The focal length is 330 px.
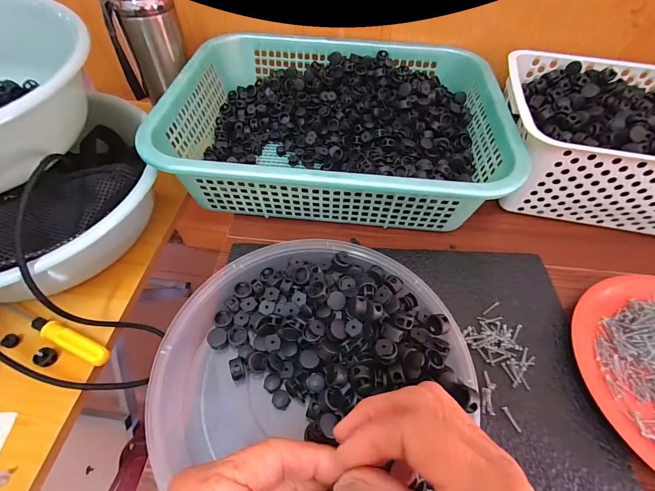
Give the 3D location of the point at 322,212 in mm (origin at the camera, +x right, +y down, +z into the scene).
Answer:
(-6, -37, 374)

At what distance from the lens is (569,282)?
35.5 centimetres

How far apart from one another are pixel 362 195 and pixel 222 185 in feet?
0.474

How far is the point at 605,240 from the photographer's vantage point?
0.403m

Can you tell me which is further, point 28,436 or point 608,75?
point 608,75

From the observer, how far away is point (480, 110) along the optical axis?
0.411 m

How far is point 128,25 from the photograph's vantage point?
40.3 cm

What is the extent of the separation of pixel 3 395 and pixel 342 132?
46.2cm

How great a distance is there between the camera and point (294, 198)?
13.85 inches

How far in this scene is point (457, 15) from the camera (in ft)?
1.482

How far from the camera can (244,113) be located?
47.7 centimetres

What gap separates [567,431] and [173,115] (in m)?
0.478

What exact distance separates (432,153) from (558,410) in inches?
11.09

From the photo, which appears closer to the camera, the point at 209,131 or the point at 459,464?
the point at 459,464

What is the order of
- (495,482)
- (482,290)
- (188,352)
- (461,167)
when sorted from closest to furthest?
(495,482)
(188,352)
(482,290)
(461,167)

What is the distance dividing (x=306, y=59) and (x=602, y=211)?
42.8cm

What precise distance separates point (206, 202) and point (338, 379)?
24.5 centimetres

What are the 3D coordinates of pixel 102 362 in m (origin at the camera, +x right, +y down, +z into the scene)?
(-0.222, 0.115, 0.327)

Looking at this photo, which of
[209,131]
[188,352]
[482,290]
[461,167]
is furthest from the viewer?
[209,131]

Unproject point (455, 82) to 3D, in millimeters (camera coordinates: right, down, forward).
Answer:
(181, -230, 470)

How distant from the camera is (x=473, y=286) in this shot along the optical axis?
0.340 m

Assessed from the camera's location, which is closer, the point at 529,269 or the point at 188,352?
the point at 188,352

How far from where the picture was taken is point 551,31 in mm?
445
